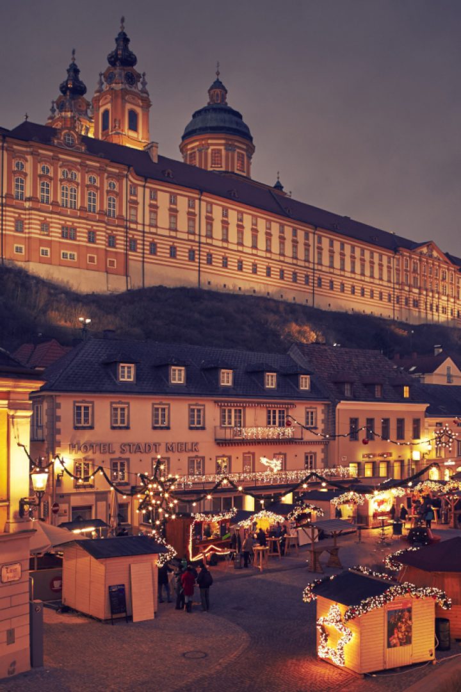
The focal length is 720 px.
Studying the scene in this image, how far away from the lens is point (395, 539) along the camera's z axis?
37094mm

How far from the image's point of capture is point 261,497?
2450 centimetres

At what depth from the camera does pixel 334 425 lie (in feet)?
155

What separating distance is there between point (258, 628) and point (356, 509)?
21.7 m

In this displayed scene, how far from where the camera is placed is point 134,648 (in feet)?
63.1

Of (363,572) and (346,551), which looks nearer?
(363,572)

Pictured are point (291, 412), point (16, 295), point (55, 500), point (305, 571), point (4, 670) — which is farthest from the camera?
point (16, 295)

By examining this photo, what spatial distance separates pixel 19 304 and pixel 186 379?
39505 mm

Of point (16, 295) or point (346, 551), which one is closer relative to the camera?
point (346, 551)

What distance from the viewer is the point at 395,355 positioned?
7962 centimetres

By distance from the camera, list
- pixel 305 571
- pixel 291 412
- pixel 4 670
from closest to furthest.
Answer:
pixel 4 670, pixel 305 571, pixel 291 412

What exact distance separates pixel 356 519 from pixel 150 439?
12.9 metres

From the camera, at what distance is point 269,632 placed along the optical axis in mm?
20656

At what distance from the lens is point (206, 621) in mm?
21922

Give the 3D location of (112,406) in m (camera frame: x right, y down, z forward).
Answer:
(-6.32, 3.24, 38.59)

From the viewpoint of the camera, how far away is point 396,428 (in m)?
51.1

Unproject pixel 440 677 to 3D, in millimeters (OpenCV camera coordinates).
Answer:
(4988, 7882, 17156)

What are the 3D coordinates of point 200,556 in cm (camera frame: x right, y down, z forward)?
(-127, 880, 3019)

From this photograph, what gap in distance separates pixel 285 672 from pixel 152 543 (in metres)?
7.43

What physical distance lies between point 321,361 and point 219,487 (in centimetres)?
1388

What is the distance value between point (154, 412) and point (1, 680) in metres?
23.7

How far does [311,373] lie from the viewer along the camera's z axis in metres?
48.0

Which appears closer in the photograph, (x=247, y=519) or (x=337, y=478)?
(x=247, y=519)
